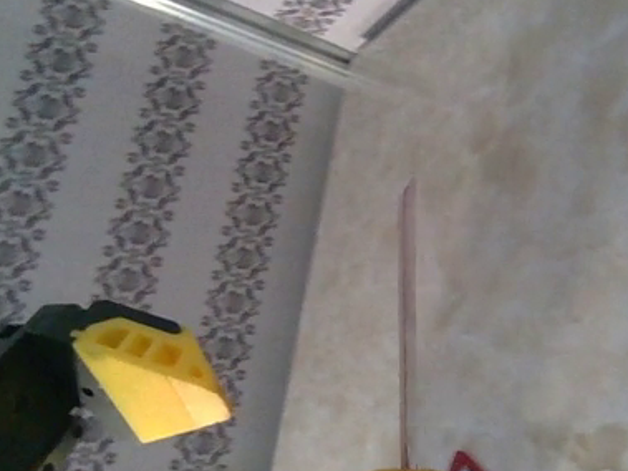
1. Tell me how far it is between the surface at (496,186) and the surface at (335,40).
about 507 mm
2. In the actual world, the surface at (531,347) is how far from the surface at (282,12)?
about 633 mm
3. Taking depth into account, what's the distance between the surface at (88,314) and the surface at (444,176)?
about 366 mm
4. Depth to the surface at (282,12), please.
about 885 mm
